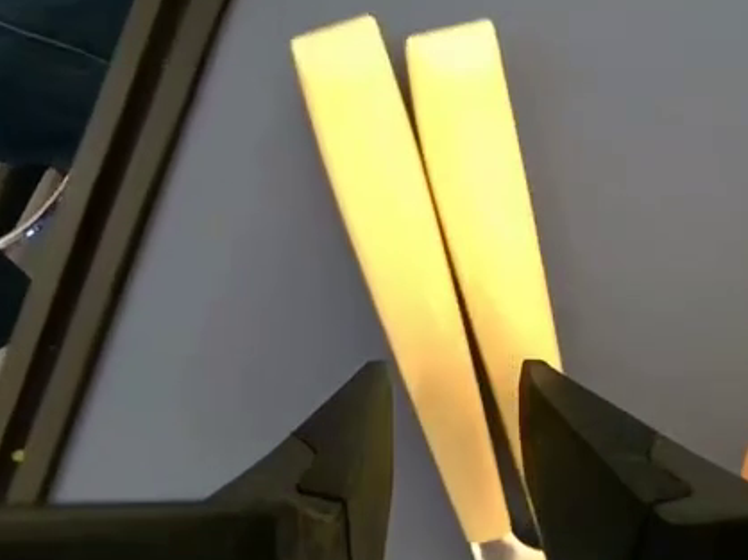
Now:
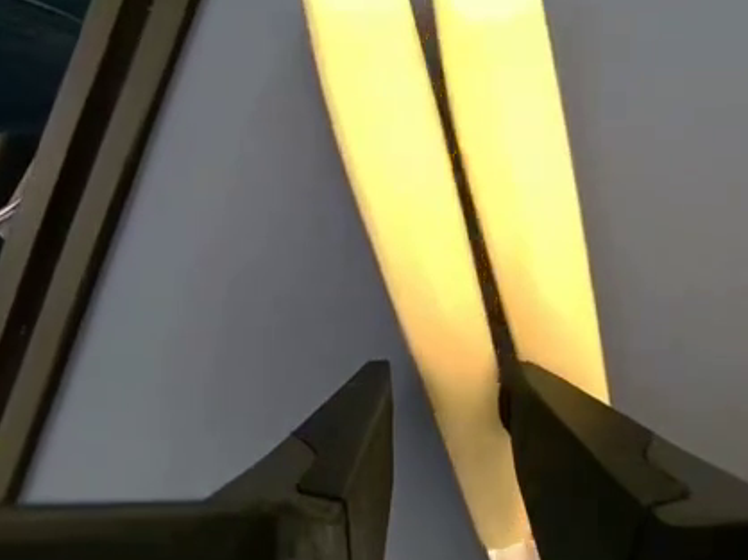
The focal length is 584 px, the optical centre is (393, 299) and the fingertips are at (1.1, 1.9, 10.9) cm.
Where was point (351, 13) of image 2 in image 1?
[337, 75]
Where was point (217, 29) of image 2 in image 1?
[223, 85]
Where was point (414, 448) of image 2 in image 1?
[405, 447]
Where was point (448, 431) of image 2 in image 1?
[431, 431]
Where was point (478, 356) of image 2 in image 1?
[458, 358]
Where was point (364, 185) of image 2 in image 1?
[356, 218]
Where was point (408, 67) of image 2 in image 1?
[391, 119]
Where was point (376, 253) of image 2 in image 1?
[368, 274]
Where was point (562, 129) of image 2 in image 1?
[520, 168]
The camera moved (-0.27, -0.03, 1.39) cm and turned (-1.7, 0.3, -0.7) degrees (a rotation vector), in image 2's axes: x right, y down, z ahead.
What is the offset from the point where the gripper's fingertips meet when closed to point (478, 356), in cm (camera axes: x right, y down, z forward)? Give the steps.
Match in image 1: (458, 358)
Lens distortion: small
Corrected for the turn = (458, 358) rotated by (1.7, -0.3, 0.7) degrees = (454, 341)
Shift in x = 454 - 478 = -24 px
Pixels from centre = 454 - 393 = 61 px
Depth = (focal length · move right - pixels from centre · move ahead) / shift = (584 · (-0.27) - 61 · 1.39) / (-24) = (-157.68 - 84.79) / (-24) = -242.47 / (-24) = 10.1 cm
Right of the camera = (x - centre x) · depth / focal length = (478 - 393) · 10.1 / 584 = 1.5 cm
Down from the camera = (y - centre y) · depth / focal length = (356 - 299) · 10.1 / 584 = 1.0 cm
Offset = (right, down, depth) - fingertips = (1.5, 1.0, 10.1) - (1.1, 1.9, 10.9) = (0.4, -0.9, -0.8) cm
Between the fingers? maybe
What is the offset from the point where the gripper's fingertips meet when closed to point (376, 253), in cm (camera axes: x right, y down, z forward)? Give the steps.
Match in image 1: (368, 274)
Lens distortion: small
Corrected for the turn = (368, 274) rotated by (1.7, -0.3, 0.7) degrees = (365, 256)
Shift in x = 365 - 376 = -11 px
Pixels from centre = 365 - 393 = -28 px
Depth = (focal length · move right - pixels from centre · move ahead) / shift = (584 · (-0.27) - (-28) · 1.39) / (-11) = (-157.68 - (-38.92)) / (-11) = -118.76 / (-11) = 10.8 cm
Right of the camera = (x - centre x) · depth / focal length = (376 - 393) · 10.8 / 584 = -0.3 cm
Down from the camera = (y - centre y) · depth / focal length = (253 - 299) · 10.8 / 584 = -0.9 cm
Offset = (right, down, depth) - fingertips = (-0.3, -0.9, 10.8) - (1.1, 1.9, 10.9) = (-1.4, -2.8, -0.1) cm
Between the fingers? no
